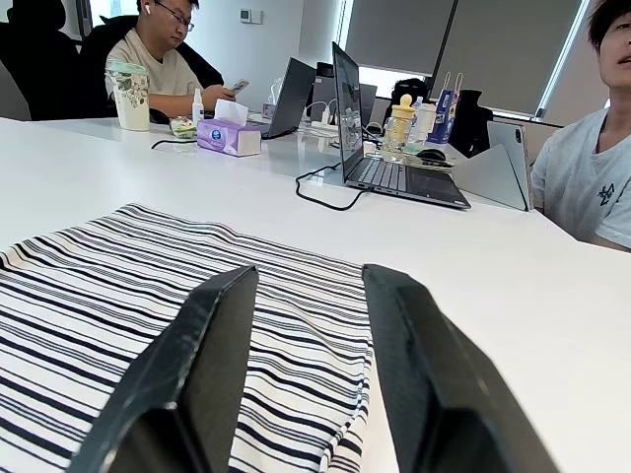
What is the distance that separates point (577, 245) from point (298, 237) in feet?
1.615

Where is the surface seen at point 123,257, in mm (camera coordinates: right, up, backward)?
(-175, -3, -276)

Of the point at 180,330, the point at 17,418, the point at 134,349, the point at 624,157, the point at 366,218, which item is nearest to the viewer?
the point at 180,330

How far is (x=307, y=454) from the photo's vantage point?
0.490 feet

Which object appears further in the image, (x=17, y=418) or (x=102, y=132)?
(x=102, y=132)

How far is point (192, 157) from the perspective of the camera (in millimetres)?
650

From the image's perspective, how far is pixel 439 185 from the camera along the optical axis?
72.1 cm

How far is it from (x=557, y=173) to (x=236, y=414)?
103.9 centimetres

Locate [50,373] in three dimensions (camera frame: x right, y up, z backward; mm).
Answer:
(-149, -68, -167)

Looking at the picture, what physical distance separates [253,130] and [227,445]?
30.29 inches

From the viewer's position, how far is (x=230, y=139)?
707 mm

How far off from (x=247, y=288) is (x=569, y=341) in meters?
0.315

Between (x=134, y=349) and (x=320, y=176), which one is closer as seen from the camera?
(x=134, y=349)

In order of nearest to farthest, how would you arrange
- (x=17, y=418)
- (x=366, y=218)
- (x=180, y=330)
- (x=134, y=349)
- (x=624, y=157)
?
(x=180, y=330) → (x=17, y=418) → (x=134, y=349) → (x=366, y=218) → (x=624, y=157)

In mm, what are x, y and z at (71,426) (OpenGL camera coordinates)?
(-119, -85, -145)

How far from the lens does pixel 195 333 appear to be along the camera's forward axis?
0.063 m

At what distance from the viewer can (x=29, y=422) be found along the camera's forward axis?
0.143 m

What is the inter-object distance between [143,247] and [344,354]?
22.2cm

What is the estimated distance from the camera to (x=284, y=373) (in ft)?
0.624

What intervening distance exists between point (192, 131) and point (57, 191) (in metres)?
0.484

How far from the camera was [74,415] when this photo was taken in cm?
15.0

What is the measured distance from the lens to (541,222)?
612mm

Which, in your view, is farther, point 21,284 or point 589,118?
point 589,118
